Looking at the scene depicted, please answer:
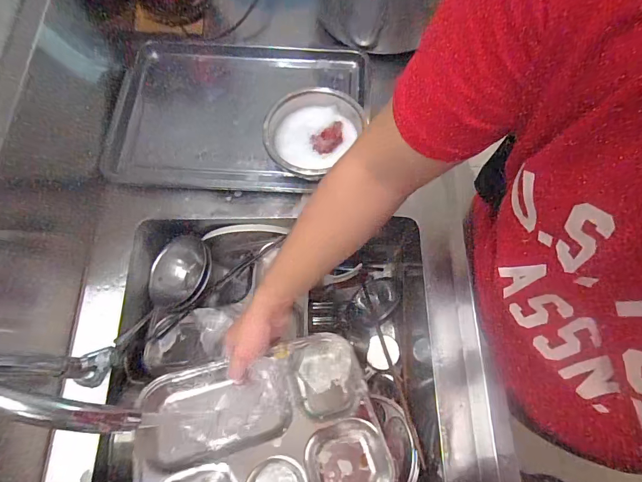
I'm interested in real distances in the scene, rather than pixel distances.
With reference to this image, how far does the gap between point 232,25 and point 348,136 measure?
0.427 m

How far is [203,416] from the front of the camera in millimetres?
513

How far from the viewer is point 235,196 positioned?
69.2 cm

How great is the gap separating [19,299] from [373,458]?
690mm

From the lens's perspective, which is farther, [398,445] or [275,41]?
[275,41]

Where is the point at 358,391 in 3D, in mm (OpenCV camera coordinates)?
(53, 213, 533)

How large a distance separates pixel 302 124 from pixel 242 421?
1.591ft

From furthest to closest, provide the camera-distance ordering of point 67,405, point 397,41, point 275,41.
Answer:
1. point 275,41
2. point 397,41
3. point 67,405

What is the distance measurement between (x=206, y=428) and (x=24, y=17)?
2.468 ft

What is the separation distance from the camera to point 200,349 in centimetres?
65.1

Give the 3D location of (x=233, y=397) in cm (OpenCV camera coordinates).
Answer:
(-12.2, 21.8, 53.2)

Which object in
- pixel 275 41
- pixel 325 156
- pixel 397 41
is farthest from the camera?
pixel 275 41

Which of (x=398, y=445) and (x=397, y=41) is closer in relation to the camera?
(x=398, y=445)

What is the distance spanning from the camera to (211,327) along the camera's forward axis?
2.129 ft

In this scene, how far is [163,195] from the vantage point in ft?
2.233

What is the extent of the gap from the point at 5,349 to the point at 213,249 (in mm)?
396

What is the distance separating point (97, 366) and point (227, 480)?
240 millimetres

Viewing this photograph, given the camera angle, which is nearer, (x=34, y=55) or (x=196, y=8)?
(x=34, y=55)

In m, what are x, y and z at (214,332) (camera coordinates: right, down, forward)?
(-0.180, 0.154, 0.645)

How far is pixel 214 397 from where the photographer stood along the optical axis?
0.529 meters

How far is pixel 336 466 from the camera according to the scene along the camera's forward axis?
0.487 meters

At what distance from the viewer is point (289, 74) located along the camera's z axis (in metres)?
0.790

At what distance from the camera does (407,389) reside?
0.766 metres
